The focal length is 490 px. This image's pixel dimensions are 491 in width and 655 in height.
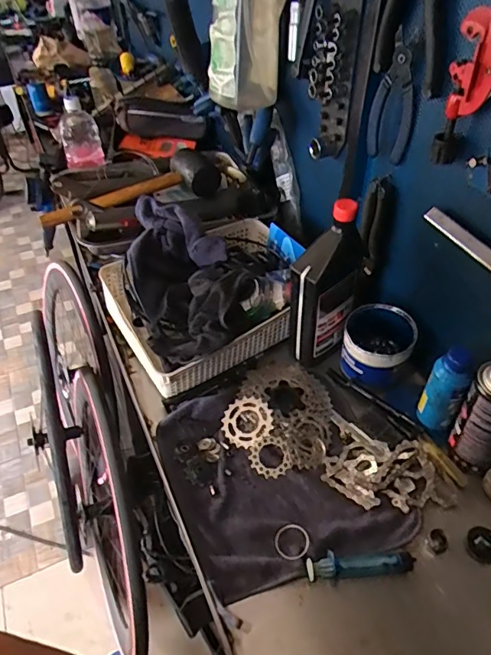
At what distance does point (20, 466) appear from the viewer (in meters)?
1.554

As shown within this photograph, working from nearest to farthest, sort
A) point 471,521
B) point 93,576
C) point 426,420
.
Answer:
point 471,521
point 426,420
point 93,576

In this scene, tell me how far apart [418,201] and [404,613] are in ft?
1.635

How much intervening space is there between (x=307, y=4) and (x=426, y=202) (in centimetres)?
34.7

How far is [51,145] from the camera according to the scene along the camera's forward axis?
1.319 m

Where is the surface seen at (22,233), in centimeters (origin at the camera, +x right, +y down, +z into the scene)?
(-106.6, -44.8, 232.5)

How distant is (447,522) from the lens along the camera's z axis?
1.967ft

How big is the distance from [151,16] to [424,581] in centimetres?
135.1

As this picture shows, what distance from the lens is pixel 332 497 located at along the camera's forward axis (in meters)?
0.626

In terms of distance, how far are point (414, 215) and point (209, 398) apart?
0.386 metres

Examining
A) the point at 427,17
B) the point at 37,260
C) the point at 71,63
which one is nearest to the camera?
the point at 427,17

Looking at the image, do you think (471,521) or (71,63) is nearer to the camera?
(471,521)

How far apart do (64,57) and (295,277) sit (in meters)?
1.251

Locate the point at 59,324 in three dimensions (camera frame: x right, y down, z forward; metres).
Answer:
(-0.721, -0.013, 1.884)

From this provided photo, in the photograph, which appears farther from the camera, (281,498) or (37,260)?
(37,260)

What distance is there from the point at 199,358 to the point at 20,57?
1.584 meters

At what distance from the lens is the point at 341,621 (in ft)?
1.729

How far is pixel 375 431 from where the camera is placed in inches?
26.59

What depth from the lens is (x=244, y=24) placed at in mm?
431

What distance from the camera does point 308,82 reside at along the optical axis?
0.742 m

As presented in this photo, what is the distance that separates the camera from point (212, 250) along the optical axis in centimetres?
80.9

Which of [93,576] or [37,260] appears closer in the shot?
[93,576]

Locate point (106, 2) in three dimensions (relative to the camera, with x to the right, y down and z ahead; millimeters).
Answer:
(-373, -873, 1308)
